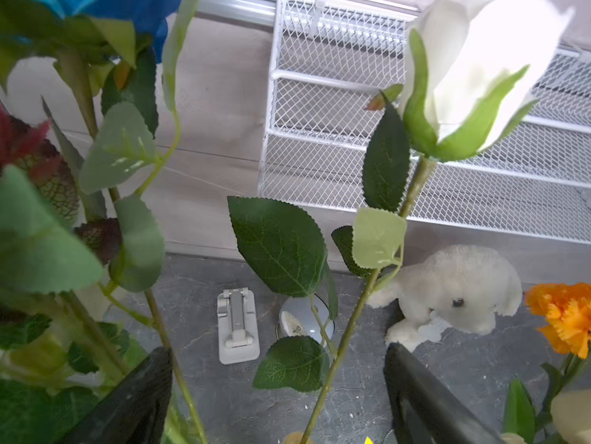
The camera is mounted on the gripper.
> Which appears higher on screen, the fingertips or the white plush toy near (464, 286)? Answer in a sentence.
In the camera image, the white plush toy near (464, 286) appears higher than the fingertips.
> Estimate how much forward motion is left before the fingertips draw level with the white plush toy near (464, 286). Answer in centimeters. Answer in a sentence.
The remaining forward travel before the fingers are even with the white plush toy near (464, 286) is 20.8 centimeters.
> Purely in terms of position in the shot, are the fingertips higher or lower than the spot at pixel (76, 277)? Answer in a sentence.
In the shot, the fingertips appear lower than the spot at pixel (76, 277).
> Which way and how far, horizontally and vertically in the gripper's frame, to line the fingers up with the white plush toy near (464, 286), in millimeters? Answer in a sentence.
It's 245 millimeters right and 150 millimeters down in the gripper's frame.
